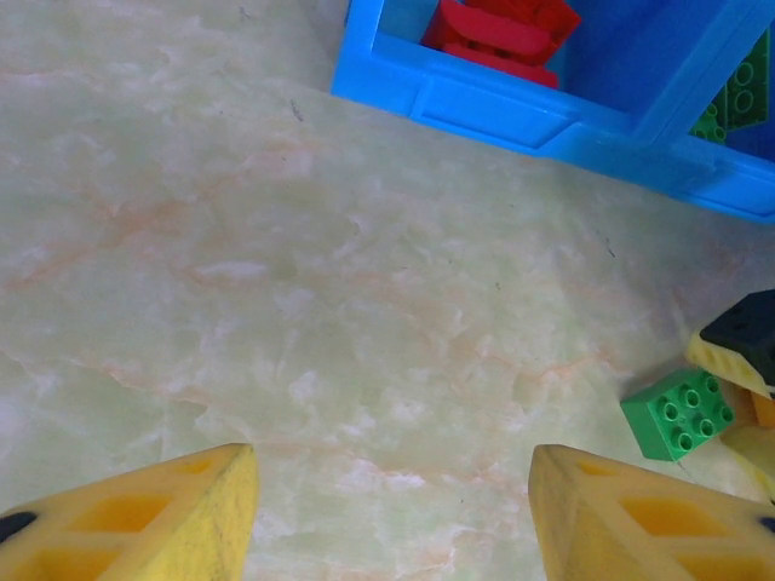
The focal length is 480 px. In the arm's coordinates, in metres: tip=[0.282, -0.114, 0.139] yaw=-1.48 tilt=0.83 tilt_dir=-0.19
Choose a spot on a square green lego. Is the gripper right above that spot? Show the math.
Square green lego: pixel (673, 416)
Spot straight below the gripper: (311, 430)
Gap right in the image: about 0.179 m
Gap up in the image: about 0.009 m
Image right, in the arm's axes = (cos(yaw), sin(yaw)) = (cos(-1.48), sin(-1.48)) = (0.091, -0.996)
Image up, in the arm's axes = (-sin(yaw), cos(yaw)) = (0.996, 0.091)
Move = gap right * image right + gap up * image up = 0.179 * (0.091, -0.996) + 0.009 * (0.996, 0.091) = (0.025, -0.177) m
Target = tip + move = (0.282, -0.114) + (0.025, -0.177) = (0.307, -0.291) m
Length of the move = sqrt(0.025^2 + (-0.177)^2) = 0.179 m
Lined up (within 0.02 m)? 0.179 >= 0.02, so no
